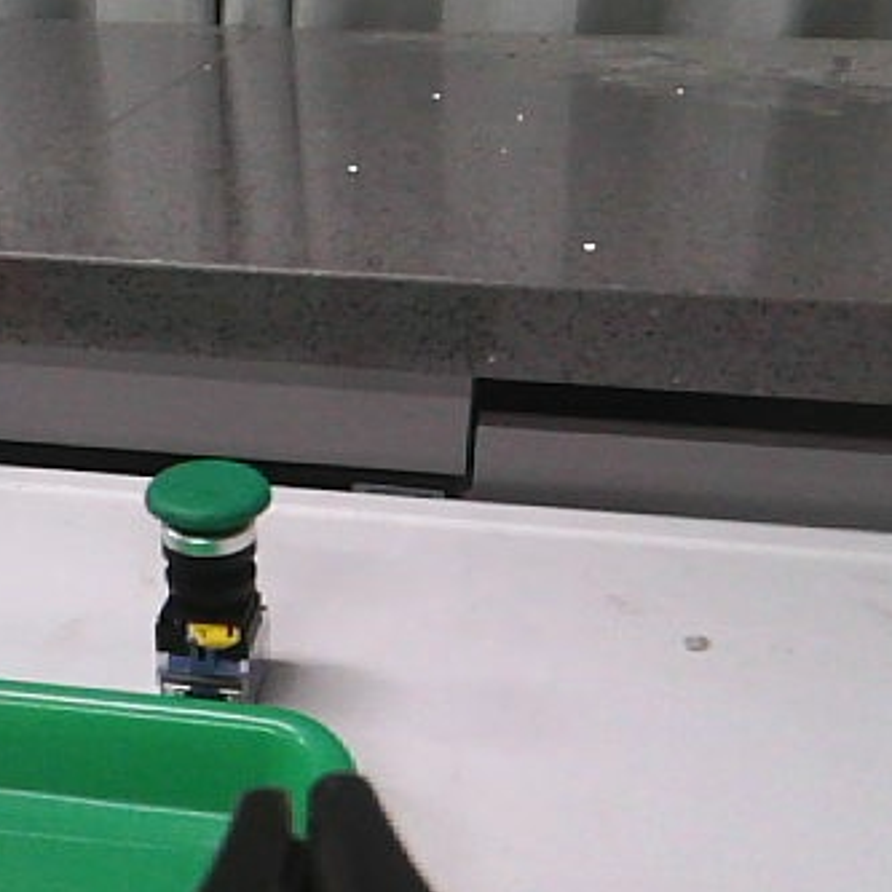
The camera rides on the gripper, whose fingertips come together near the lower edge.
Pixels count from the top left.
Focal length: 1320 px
(1) How far forward until the jaws are level with the green button in millimetres?
Solution: 271mm
(2) Left of the end effector or right of it, where's the green button?
Solution: Left
